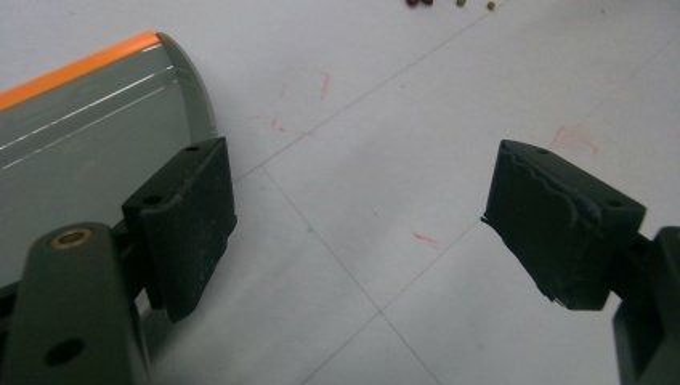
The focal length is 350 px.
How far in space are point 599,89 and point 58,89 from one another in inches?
12.22

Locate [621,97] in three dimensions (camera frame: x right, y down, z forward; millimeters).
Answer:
(174, -59, 214)

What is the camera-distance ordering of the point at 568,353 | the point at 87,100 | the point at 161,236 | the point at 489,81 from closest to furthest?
the point at 161,236
the point at 568,353
the point at 87,100
the point at 489,81

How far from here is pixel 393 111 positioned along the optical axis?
19.6 cm

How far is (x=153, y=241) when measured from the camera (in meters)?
0.071

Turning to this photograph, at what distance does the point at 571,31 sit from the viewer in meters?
0.230

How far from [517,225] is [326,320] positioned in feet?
0.308

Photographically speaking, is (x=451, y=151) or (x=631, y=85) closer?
(x=451, y=151)

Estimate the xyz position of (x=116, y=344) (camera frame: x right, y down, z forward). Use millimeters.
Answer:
(-31, 21, 49)

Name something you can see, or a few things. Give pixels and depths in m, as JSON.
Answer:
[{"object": "dustpan", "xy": [89, 137], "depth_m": 0.174}]

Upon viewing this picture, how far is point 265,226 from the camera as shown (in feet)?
0.550

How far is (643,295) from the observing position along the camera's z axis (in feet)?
0.218

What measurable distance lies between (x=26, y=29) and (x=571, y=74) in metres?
0.321

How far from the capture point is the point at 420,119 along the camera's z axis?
0.195 metres

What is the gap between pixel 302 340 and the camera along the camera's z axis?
150 mm

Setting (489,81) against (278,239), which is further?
(489,81)

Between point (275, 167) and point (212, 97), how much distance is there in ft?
0.179

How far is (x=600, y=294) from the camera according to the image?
7.8cm
